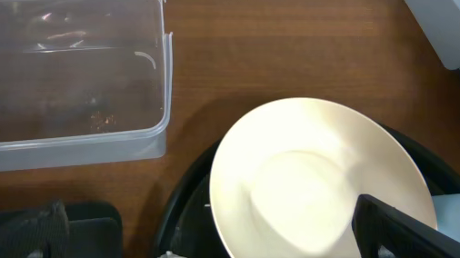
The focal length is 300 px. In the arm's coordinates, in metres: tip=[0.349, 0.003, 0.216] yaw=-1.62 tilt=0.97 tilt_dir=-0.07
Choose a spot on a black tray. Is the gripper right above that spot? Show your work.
Black tray: pixel (186, 235)
Where the gripper would land: (202, 254)
Gap right in the picture: about -0.016 m
Gap up in the picture: about 0.016 m
Picture right, in the arm's axes = (cos(yaw), sin(yaw)) = (cos(-1.62), sin(-1.62)) = (-0.049, -0.999)
Picture up, in the arm's axes = (-sin(yaw), cos(yaw)) = (0.999, -0.049)
Move = gap right * picture right + gap up * picture up = -0.016 * (-0.049, -0.999) + 0.016 * (0.999, -0.049) = (0.017, 0.015) m
Target = tip + move = (0.349, 0.003) + (0.017, 0.015) = (0.366, 0.018) m
Distance to move = sqrt(0.017^2 + 0.015^2) = 0.023 m
Lined up (within 0.02 m)? 0.023 >= 0.02, so no
